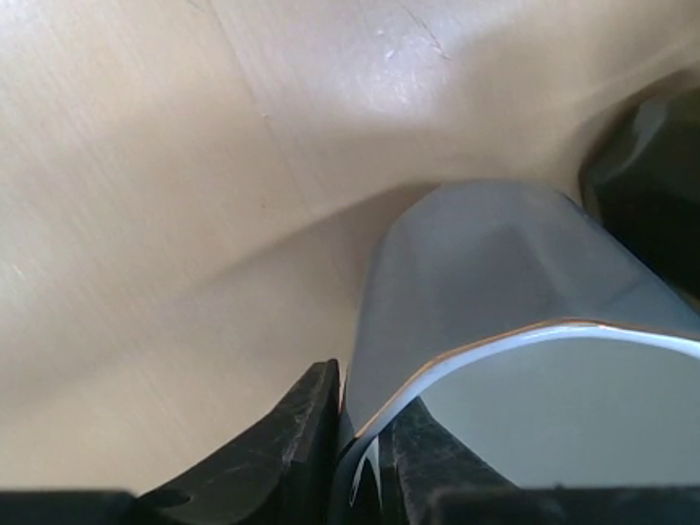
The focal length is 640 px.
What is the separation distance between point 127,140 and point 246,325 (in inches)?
2.51

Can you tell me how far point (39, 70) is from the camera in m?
0.154

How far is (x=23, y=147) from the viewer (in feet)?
0.523

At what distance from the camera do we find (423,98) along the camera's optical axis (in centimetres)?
18.6

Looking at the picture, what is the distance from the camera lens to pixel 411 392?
0.313 ft

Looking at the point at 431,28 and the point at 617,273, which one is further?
the point at 431,28

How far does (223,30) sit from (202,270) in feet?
0.213

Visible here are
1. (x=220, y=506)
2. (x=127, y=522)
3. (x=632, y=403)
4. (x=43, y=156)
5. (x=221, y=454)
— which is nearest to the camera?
(x=127, y=522)

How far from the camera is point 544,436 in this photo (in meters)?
0.152

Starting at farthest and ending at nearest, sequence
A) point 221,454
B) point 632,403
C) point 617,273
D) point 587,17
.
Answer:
point 587,17
point 632,403
point 617,273
point 221,454

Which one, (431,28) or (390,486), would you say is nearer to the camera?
(390,486)

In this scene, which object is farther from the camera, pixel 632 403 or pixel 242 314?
pixel 242 314

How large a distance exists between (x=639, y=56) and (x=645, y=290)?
123mm

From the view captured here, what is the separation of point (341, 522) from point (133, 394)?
106mm

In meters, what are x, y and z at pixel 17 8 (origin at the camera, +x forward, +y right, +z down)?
(0.148, -0.074, -0.056)

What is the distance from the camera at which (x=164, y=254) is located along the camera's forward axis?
7.10 inches

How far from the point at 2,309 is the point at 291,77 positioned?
0.323ft

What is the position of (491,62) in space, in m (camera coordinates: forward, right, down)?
(0.189, 0.042, -0.058)

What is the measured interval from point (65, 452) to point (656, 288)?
172mm

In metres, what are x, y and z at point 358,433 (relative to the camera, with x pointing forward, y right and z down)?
(0.101, 0.001, 0.027)

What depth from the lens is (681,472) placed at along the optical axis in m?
0.127

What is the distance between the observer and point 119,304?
182 millimetres

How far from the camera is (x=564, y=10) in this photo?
189 millimetres
